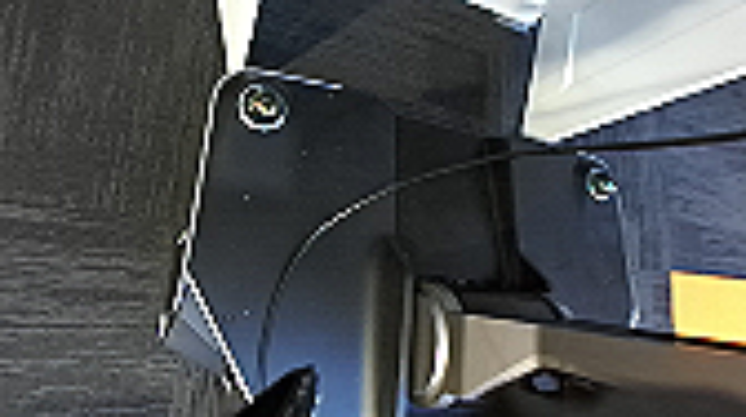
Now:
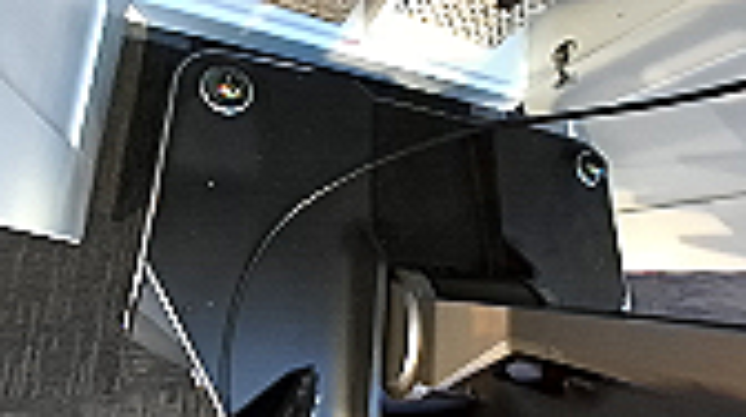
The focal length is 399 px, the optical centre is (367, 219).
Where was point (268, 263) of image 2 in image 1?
[302, 274]
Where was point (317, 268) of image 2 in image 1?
[346, 280]
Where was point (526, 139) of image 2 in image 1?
[540, 158]
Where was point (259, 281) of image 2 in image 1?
[293, 292]
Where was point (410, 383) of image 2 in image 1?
[437, 393]
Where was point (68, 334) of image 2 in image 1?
[93, 338]
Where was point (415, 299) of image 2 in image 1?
[441, 313]
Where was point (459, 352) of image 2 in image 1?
[487, 365]
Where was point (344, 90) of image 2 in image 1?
[371, 108]
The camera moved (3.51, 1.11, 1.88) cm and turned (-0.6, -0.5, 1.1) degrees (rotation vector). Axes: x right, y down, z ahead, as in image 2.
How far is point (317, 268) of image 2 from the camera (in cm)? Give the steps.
In image 1: (346, 280)
Lens distortion: small
Corrected for the turn = (346, 280) rotated by (0.6, 0.5, -1.1) degrees = (351, 276)
Parallax in x = 351 - 317 = 34 px
Pixels from centre = 351 - 367 = -16 px
Depth = (focal length * move right - pixels from centre * move ahead) / parallax = (399 * 3.51 - (-16) * 1.88) / 34 = (1400.49 - (-30.08)) / 34 = 1430.57 / 34 = 42.1 cm
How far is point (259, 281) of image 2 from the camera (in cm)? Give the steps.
In image 1: (293, 292)
Lens distortion: small
Corrected for the turn = (293, 292) rotated by (0.6, 0.5, -1.1) degrees = (298, 289)
Parallax in x = 298 - 259 = 39 px
Pixels from centre = 298 - 367 = -69 px
Depth = (focal length * move right - pixels from centre * move ahead) / parallax = (399 * 3.51 - (-69) * 1.88) / 39 = (1400.49 - (-129.72)) / 39 = 1530.21 / 39 = 39.2 cm
